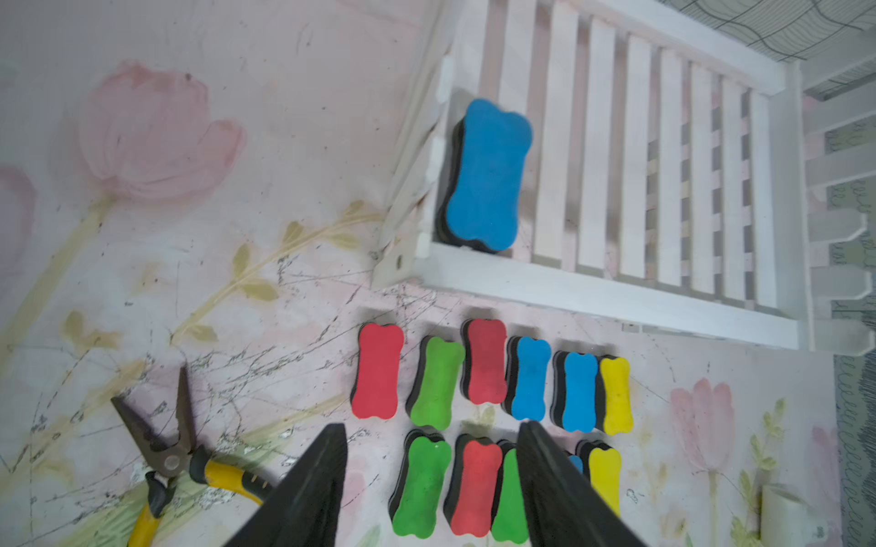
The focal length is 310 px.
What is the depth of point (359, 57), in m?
0.300
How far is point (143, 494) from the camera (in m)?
0.222
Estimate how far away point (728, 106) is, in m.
0.238
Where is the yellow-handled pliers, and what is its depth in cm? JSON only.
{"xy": [178, 458], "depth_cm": 22.2}
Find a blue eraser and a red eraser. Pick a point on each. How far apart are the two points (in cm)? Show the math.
Blue eraser: at (479, 217), depth ≈ 15.0 cm
Red eraser: at (381, 340), depth ≈ 25.9 cm
Gap in the image plane ≈ 10.4 cm
Depth gap = 25.9 − 15.0 = 10.9 cm
Distance = √(gap in the image plane² + depth gap²) = √(10.4² + 10.9²) = 15.1 cm
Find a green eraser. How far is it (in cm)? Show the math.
Position in the image: (442, 356)
Edge pixels: (415, 379), (455, 387)
Apparent size = √((455 − 415)² + (387 − 379)²) = 41 px
Real size ≈ 3.6 cm
Distance from the camera = focal length × real size / apparent size = 310 × 3.6 / 41 = 27.2 cm
